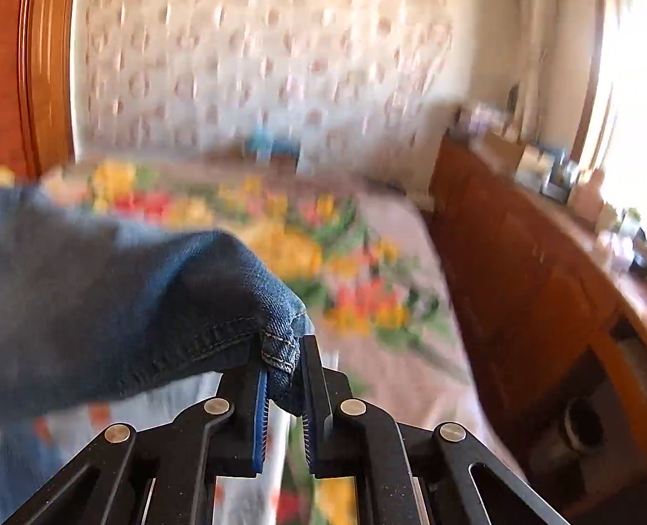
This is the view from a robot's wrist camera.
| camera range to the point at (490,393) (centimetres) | 109.2 |
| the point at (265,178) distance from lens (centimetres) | 103.2 |
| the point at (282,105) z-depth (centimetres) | 161.0 |
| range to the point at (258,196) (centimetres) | 91.3 |
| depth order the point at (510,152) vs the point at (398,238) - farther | point at (510,152) |
